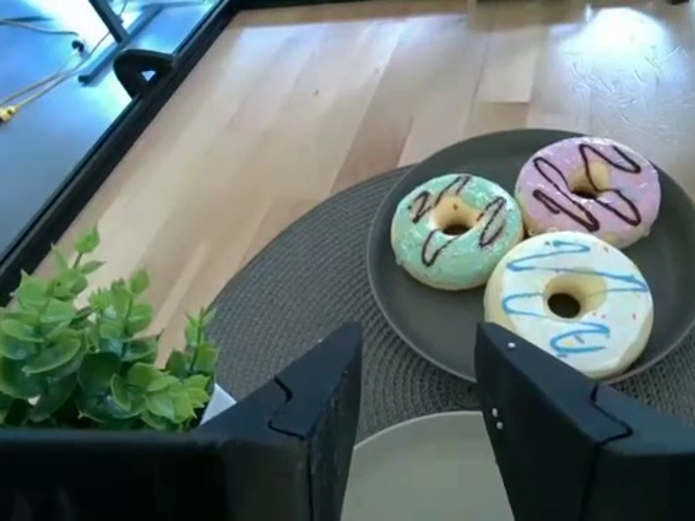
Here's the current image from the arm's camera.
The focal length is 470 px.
Operator: Distance and direction, both horizontal and vertical, from the gripper's aim to the plant?
Robot: 4.1 inches to the left, 1.3 inches down
Operator: Left or right of the gripper: the cream donut located at (562, 267)?
Robot: right
Operator: Would the plant remain out ahead of the end effector after it moves 2 inches forward? Reply YES or NO.
Robot: NO
Operator: In 3D, how far are the fingertips from the green donut located at (456, 226)?
Robot: 8.3 inches
Operator: Along the approach direction, how far is the pink donut located at (588, 188) past the fingertips?
Robot: 7.8 inches
Operator: If I wanted my jaws lined up with the pink donut located at (588, 188), how far would I slide sideways?
Robot: 5.0 inches to the right
Operator: The cream donut located at (562, 267): still ahead of the fingertips after they advance 3 inches in the direction they face? Reply YES or NO.
Robot: YES
